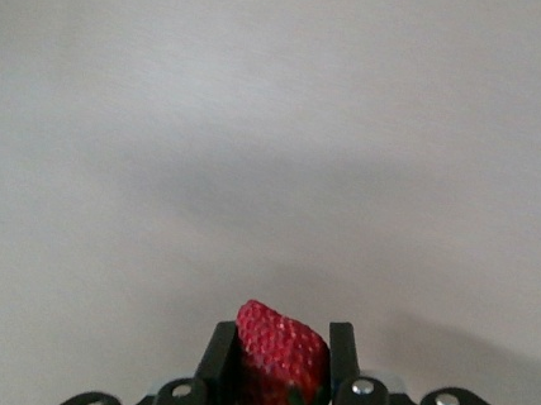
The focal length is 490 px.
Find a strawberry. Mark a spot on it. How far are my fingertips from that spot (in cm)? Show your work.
Where the fingertips would meet: at (285, 351), depth: about 16.4 cm
Strawberry: at (284, 391), depth: about 12.9 cm
Ahead = object depth - fingertip depth = 12.9 - 16.4 = -3.5 cm
Right of the fingertips: about 0.2 cm
Down from the fingertips: about -0.2 cm
Total distance = sqrt(ahead^2 + right^2 + down^2) = sqrt((-3.5)^2 + 0.2^2 + (-0.2)^2) = 3.5 cm
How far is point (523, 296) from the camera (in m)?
0.207
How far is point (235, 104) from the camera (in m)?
0.258
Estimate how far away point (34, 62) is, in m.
0.308
